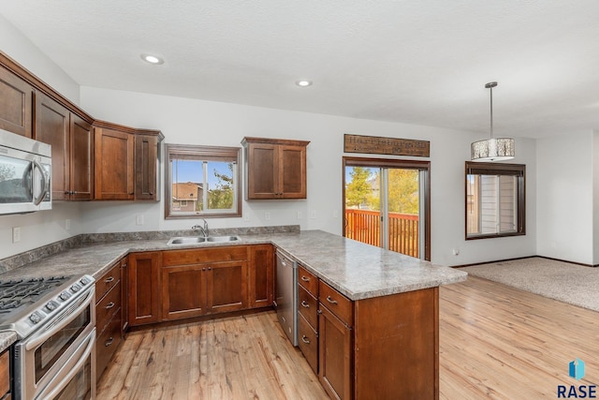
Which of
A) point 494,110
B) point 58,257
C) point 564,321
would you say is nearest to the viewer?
point 58,257

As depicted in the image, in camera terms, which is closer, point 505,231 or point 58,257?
point 58,257

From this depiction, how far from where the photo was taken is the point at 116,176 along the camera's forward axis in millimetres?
2836

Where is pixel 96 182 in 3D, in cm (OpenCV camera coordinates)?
(-199, -17, 269)

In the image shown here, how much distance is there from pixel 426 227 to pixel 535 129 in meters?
2.85

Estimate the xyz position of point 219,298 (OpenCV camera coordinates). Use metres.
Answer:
(-0.88, 1.08, 3.02)

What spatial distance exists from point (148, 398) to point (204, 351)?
0.60 meters

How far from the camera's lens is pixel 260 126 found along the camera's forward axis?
3805 millimetres

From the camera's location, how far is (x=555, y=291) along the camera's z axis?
151 inches

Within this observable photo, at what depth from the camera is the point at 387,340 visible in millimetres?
1588

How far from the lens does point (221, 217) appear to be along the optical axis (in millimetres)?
3602

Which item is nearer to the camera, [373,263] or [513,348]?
[373,263]

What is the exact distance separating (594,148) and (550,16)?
16.3ft

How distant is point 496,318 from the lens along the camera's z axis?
3074mm

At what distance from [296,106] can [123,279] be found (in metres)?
2.86

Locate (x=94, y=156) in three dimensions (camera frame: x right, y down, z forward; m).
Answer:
(-2.00, -0.42, 2.68)

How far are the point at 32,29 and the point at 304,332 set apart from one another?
3.10 m

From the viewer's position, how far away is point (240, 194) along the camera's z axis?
3.69m

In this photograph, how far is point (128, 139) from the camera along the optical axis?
9.55 feet

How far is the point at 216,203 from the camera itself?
12.1 feet

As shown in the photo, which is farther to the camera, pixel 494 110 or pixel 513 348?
pixel 494 110

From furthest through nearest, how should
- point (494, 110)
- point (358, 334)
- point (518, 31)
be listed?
1. point (494, 110)
2. point (518, 31)
3. point (358, 334)

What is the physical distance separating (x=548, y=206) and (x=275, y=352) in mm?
6468
